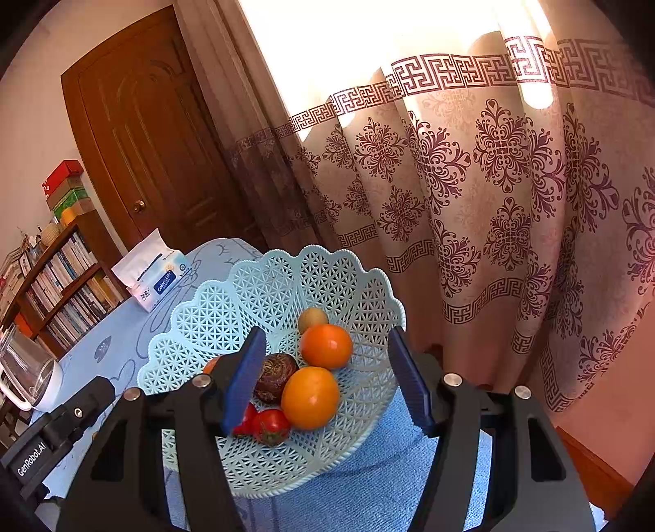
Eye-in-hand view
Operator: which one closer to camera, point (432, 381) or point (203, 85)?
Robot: point (432, 381)
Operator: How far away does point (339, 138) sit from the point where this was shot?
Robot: approximately 64.0 cm
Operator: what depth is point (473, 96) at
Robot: approximately 23.2 cm
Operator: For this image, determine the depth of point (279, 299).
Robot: approximately 24.7 cm
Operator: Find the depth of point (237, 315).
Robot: approximately 24.3 cm
